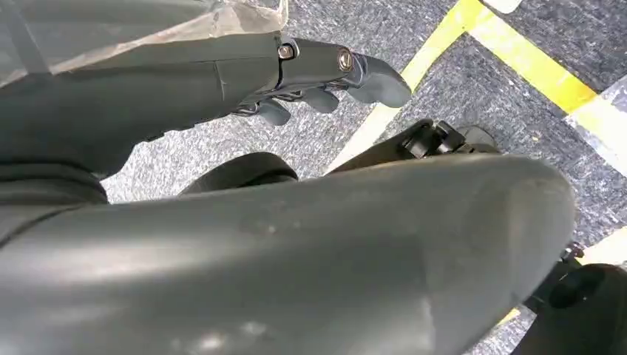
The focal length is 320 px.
Operator: How far into the scene is pixel (x=595, y=274), counting from the camera (cm)? Reply in plain English.
Robot: Depth: 23.1 cm.
Operator: How far into the scene is pixel (x=481, y=95), counting from the camera (cm)? Reply in plain English.
Robot: Depth: 54.5 cm.
Operator: How far into the scene is pixel (x=432, y=84), counting from the camera (cm)? Reply in plain English.
Robot: Depth: 58.2 cm.
Operator: How far into the scene is pixel (x=583, y=323), counting from the camera (cm)? Reply in plain English.
Robot: Depth: 19.7 cm.
Operator: How far into the scene is pixel (x=293, y=162), counting from the camera (cm)? Reply in plain English.
Robot: Depth: 75.8 cm.
Operator: How far into the scene is pixel (x=531, y=144), counting from the camera (cm)? Reply in plain English.
Robot: Depth: 52.1 cm.
